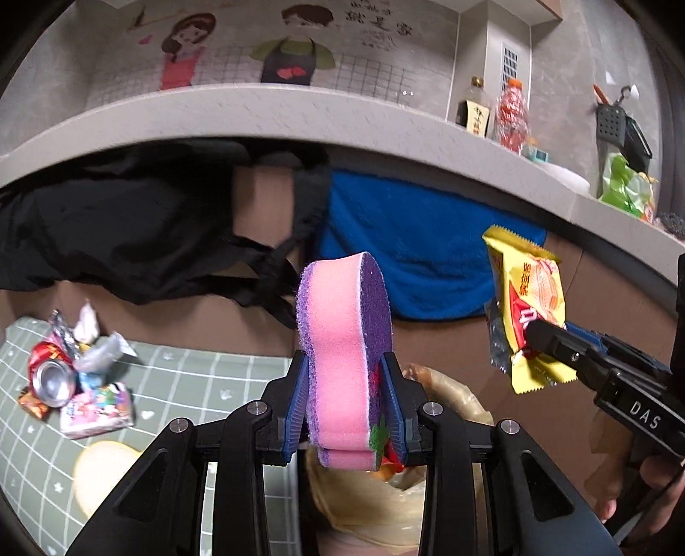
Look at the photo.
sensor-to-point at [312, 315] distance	111 millimetres
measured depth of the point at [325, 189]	237 millimetres
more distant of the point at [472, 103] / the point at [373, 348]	the point at [472, 103]
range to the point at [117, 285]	232 millimetres
